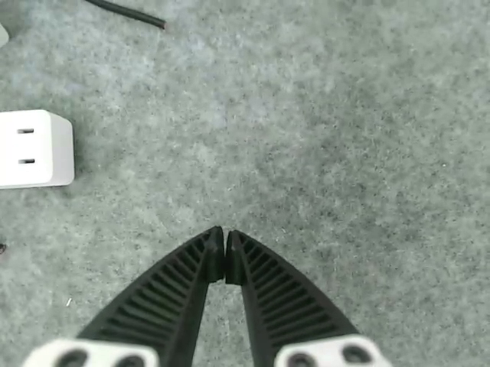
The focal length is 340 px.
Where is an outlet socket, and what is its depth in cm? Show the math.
Pixel: (34, 149)
Edge pixels: (34, 110), (38, 186)
Span in pixels = sqrt((38 - 34)^2 + (186 - 110)^2) = 76 px
True span ≈ 3.0 cm
Depth = focal length * true span / span in pixels = 340 * 3.0 / 76 = 13.4 cm
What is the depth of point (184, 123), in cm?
15.9
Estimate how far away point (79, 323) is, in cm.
15.4
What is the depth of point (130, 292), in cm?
9.2
